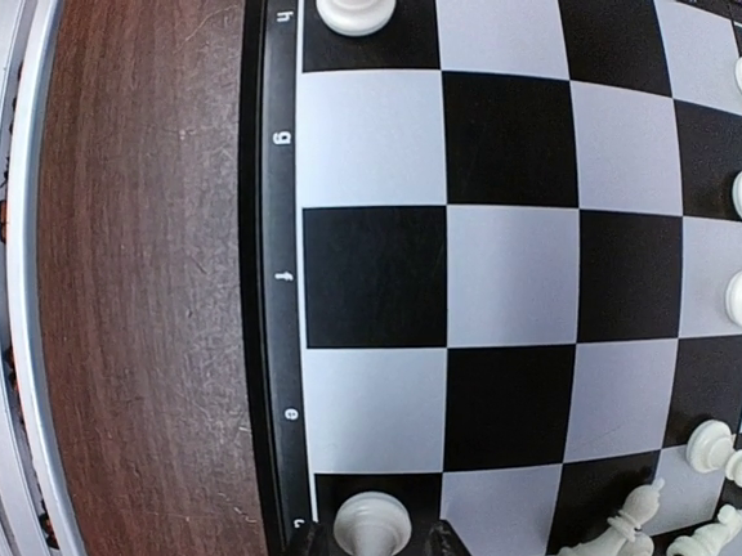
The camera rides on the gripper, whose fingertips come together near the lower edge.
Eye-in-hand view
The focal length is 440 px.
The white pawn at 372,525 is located 3 millimetres from the end effector's fingertips.
